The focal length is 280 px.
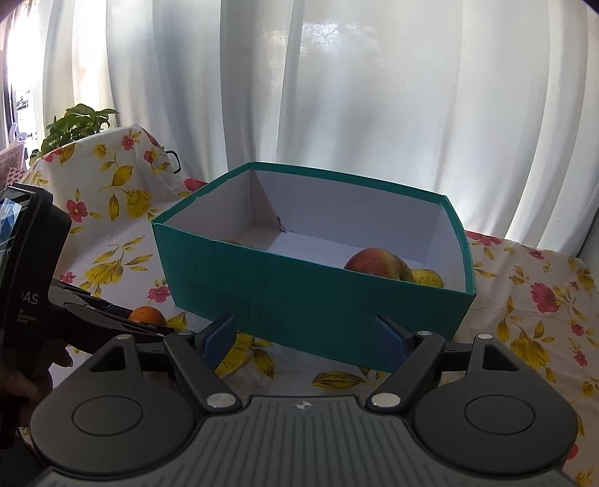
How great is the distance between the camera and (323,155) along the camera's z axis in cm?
49.8

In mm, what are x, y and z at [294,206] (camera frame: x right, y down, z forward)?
(-13, -68, 411)

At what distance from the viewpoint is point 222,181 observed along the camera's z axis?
0.340 meters

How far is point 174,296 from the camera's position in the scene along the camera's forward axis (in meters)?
0.283

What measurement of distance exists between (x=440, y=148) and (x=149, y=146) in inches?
21.99

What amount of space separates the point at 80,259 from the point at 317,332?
39.2 cm

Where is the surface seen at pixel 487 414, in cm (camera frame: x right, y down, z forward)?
(4.1, 3.6, 4.4)

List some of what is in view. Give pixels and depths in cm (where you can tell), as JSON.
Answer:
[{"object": "teal box", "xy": [299, 295], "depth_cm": 21.4}, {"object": "yellow fruit", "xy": [427, 278]}, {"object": "red apple", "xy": [374, 262], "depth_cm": 21.6}, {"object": "green plant", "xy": [75, 124]}]

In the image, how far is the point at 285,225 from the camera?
434mm

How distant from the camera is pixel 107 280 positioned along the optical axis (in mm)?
316

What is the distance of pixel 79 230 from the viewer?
352 millimetres

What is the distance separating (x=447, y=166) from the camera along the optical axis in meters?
0.440

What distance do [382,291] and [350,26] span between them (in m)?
0.427

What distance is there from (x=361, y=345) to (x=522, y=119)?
45.9 centimetres

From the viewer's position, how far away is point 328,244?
414 millimetres

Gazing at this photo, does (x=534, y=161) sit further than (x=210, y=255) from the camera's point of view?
Yes

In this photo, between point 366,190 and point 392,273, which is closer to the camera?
point 392,273

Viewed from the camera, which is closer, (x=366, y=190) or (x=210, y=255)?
(x=210, y=255)
